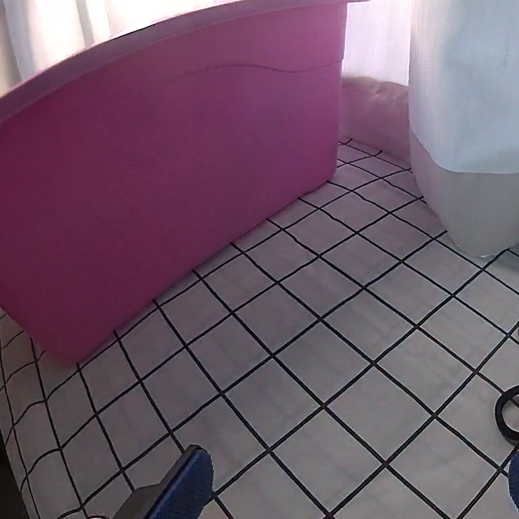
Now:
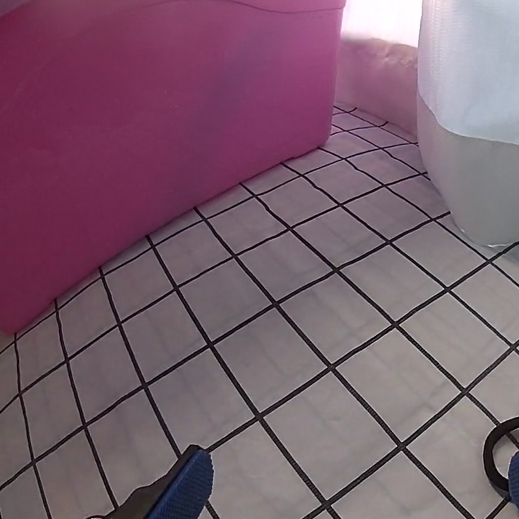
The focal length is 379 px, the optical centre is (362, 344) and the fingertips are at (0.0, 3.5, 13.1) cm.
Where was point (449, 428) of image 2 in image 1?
[467, 398]
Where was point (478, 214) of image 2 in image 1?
[470, 232]
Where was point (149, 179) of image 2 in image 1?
[195, 222]
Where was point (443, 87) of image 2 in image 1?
[437, 133]
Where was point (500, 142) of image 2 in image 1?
[485, 173]
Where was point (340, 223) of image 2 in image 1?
[360, 248]
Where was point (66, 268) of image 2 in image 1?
[125, 301]
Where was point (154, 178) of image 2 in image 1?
[199, 221]
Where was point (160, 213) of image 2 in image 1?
[203, 249]
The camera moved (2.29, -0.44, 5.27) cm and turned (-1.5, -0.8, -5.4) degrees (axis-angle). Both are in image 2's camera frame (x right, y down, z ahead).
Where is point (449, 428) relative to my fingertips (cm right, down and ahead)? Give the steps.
Match in image 1: (467, 398)
Lens distortion: small
With the camera's turn undone = (467, 398) rotated by (1.5, 0.8, 5.4) degrees = (467, 398)
Parallax in y = 398 − 428 = -30 px
Pixels from centre = 398 − 344 = 54 px
Depth = (focal length × move down − pixels from centre × move ahead) / parallax = (379 × (-0.44) − 54 × 5.27) / (-30) = (-166.76 − 284.58) / (-30) = -451.34 / (-30) = 15.0 cm
Right of the camera ≈ 3.6 cm
Down from the camera ≈ 3.5 cm
Offset = (right, down, depth) − fingertips = (3.6, 3.5, 15.0) − (0.0, 3.5, 13.1) = (3.6, 0.0, 1.9) cm
Would the fingertips close on that exact spot? no
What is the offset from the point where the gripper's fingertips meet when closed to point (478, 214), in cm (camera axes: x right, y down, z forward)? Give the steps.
Match in image 1: (470, 232)
Lens distortion: too large to triangulate
Estimated depth ≈ 21.6 cm
Right of the camera ≈ 7.1 cm
Down from the camera ≈ -8.0 cm
Offset = (right, down, depth) − fingertips = (7.1, -8.0, 21.6) − (0.0, 3.5, 13.1) = (7.1, -11.5, 8.5) cm
Would the fingertips close on that exact spot? no
